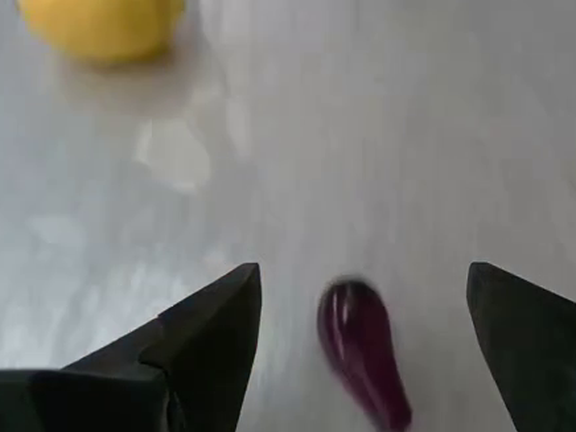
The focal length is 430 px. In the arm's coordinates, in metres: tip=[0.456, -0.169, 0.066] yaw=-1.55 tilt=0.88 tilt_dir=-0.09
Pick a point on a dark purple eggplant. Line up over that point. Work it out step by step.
Dark purple eggplant: at (363, 357)
Going straight down, the gripper lands at: (339, 329)
Gap right in the picture ≈ 0.008 m
Gap up in the picture ≈ -0.009 m
Picture right, in the arm's axes = (cos(yaw), sin(yaw)) = (cos(-1.55), sin(-1.55)) = (0.021, -1.000)
Picture up, in the arm's axes = (-sin(yaw), cos(yaw)) = (1.000, 0.021)
Move = gap right × picture right + gap up × picture up = 0.008 × (0.021, -1.000) + (-0.009) × (1.000, 0.021) = (-0.009, -0.008) m
New position = tip + move = (0.456, -0.169) + (-0.009, -0.008) = (0.447, -0.177) m
Length of the move = √((-0.009)² + (-0.008)²) = 0.012 m
Already lined up (within 0.02 m)? 0.012 < 0.02, so yes
